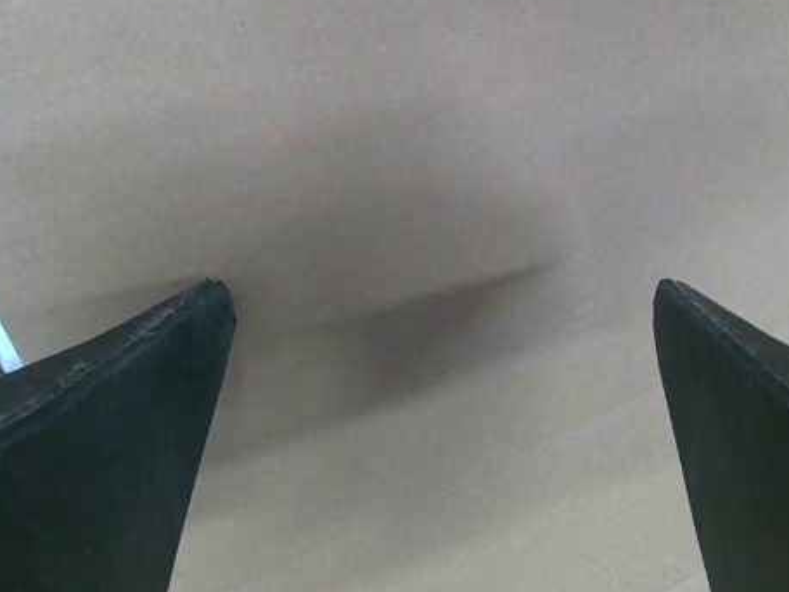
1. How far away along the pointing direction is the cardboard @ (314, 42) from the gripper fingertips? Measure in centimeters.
~3.8 cm
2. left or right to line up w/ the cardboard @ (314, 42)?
left
